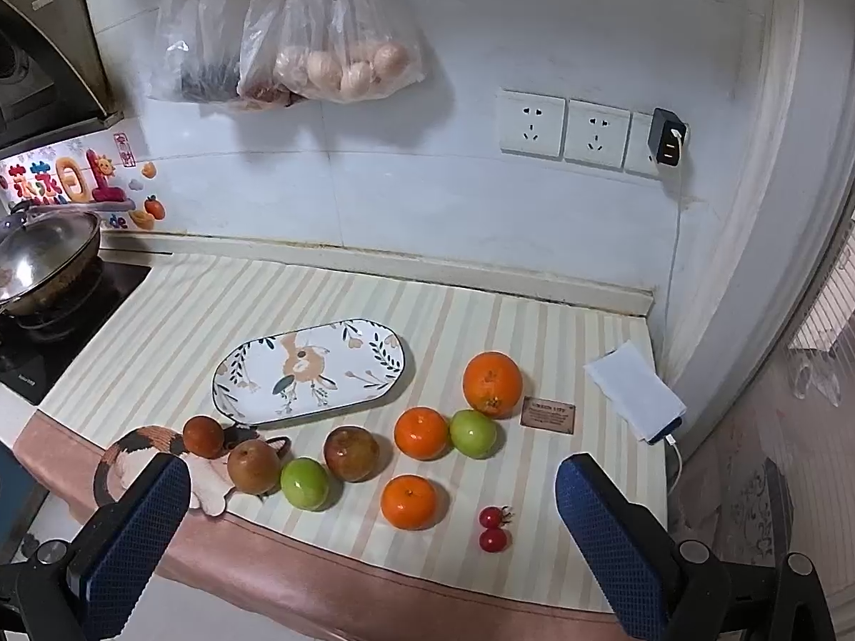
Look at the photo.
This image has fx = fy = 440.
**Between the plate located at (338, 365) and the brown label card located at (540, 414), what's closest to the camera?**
the brown label card

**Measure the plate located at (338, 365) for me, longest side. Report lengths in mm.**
280 mm

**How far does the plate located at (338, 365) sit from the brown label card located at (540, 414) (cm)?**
29.3 cm

